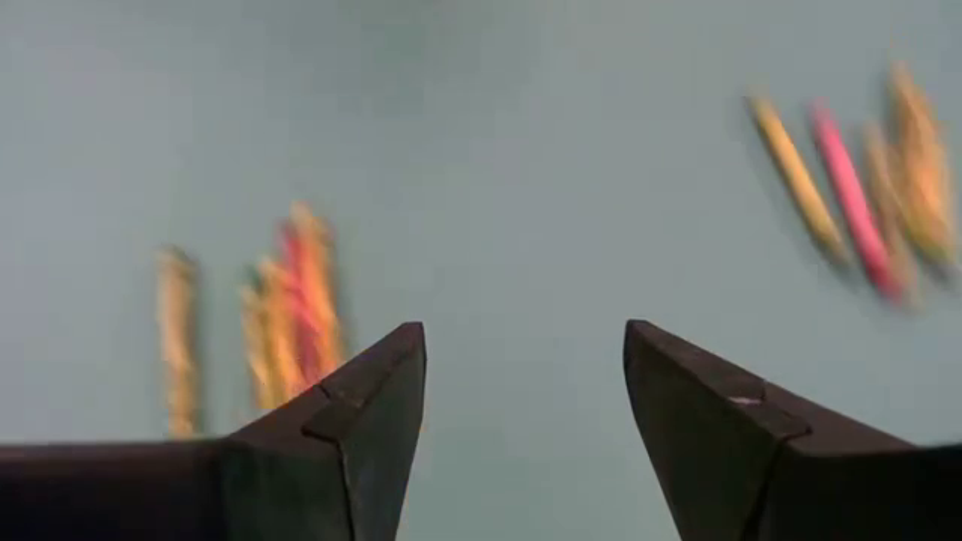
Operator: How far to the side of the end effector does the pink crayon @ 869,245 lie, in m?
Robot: My estimate is 0.163 m to the right.
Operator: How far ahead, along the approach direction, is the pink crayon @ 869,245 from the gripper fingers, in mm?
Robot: Around 109 mm to go.
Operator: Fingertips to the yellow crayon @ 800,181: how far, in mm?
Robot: It measures 188 mm.
